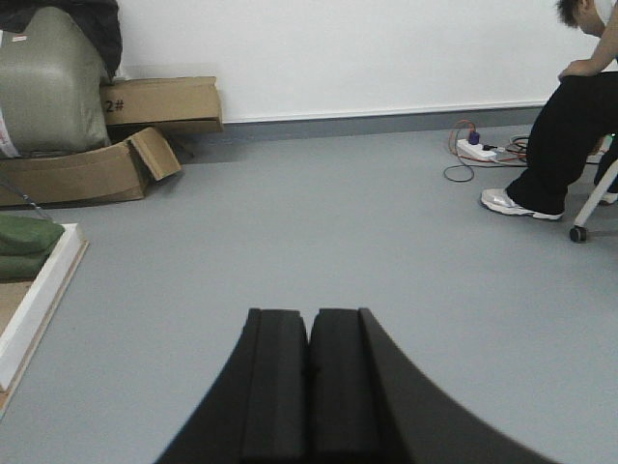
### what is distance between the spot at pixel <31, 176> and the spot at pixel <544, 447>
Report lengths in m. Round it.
1.91 m

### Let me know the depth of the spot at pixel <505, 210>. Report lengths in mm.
1865 mm

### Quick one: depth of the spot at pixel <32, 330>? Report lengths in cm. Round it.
133 cm

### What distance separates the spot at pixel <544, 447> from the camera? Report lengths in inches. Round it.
42 in

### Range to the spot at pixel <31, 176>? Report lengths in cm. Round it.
187 cm

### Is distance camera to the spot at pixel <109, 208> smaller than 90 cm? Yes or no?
no

